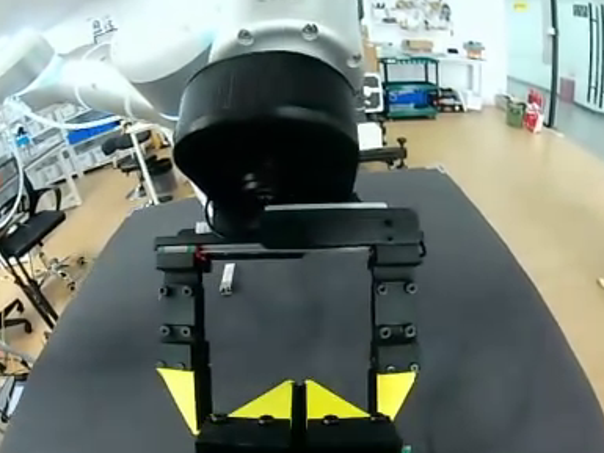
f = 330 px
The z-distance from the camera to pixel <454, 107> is 353.9 centimeters.
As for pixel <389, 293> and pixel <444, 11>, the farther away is pixel <444, 11>.
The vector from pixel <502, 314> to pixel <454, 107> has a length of 393.7 centimeters.
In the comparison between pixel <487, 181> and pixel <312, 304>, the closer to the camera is pixel <312, 304>.
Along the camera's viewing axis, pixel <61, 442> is 23.2 centimeters out.
